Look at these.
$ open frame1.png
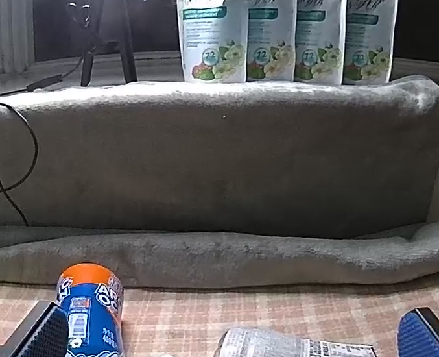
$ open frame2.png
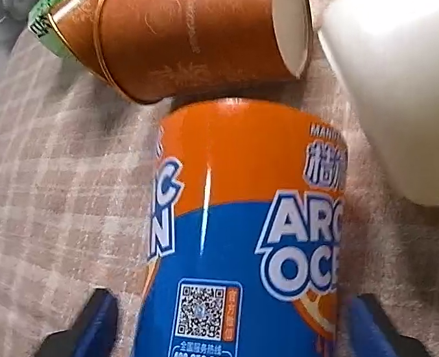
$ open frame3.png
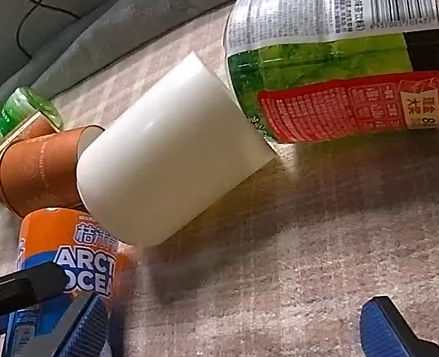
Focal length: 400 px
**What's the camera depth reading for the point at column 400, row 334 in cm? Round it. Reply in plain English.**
Roughly 9 cm.

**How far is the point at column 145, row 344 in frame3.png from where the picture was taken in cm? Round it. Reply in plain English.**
The depth is 20 cm.

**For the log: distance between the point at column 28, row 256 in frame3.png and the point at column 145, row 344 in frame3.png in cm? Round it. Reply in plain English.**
Somewhere around 8 cm.

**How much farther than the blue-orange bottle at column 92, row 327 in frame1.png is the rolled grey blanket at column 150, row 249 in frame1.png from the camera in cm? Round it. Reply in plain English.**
The gap is 13 cm.

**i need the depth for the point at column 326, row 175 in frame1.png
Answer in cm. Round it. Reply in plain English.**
It's roughly 41 cm from the lens.

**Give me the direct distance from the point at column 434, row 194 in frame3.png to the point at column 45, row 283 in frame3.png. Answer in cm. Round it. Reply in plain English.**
Roughly 19 cm in a straight line.

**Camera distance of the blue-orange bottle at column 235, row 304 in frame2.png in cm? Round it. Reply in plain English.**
Its depth is about 9 cm.

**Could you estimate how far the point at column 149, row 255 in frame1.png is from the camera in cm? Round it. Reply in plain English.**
It's about 40 cm away.

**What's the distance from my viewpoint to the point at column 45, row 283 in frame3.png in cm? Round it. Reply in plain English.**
It's roughly 18 cm from the lens.

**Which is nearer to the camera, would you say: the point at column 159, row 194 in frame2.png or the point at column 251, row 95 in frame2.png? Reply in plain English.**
Going with the point at column 159, row 194 in frame2.png.

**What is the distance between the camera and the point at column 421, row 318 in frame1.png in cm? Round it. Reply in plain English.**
Its depth is about 10 cm.

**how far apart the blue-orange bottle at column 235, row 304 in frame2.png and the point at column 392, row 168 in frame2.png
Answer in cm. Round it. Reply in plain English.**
I get 5 cm.

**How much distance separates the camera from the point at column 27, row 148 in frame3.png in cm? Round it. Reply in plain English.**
Looks like 28 cm.

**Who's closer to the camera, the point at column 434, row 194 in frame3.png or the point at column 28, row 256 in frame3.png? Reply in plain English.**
Pretty sure it's the point at column 434, row 194 in frame3.png.

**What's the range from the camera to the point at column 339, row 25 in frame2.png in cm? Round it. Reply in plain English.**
It's roughly 9 cm from the lens.

